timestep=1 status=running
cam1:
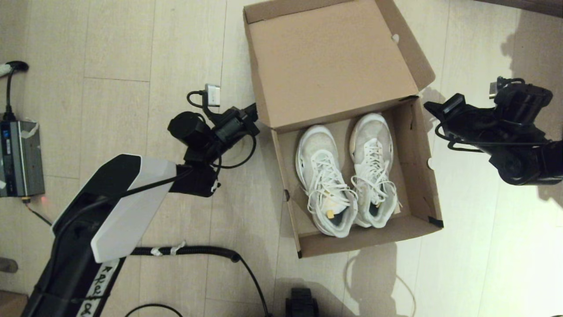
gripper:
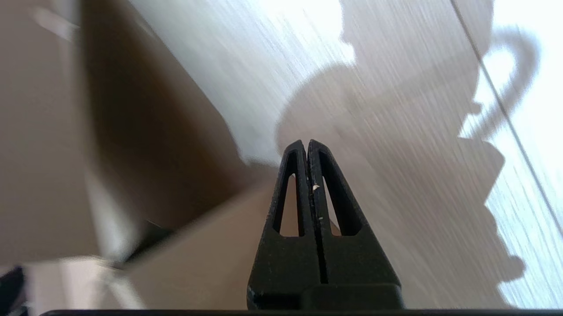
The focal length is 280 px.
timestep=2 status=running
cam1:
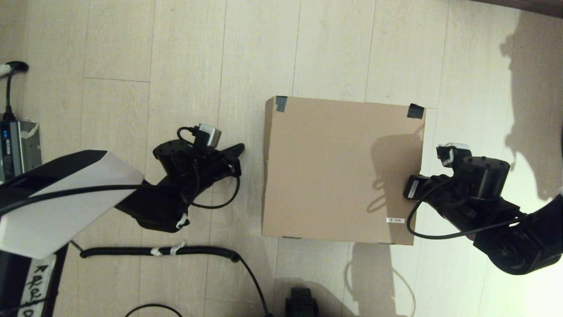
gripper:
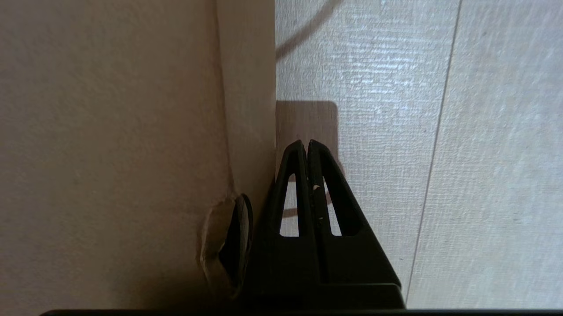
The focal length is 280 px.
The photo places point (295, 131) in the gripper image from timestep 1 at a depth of 0.189 meters.
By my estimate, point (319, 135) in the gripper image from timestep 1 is 0.179 meters from the camera.
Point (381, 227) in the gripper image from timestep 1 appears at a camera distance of 0.178 meters.
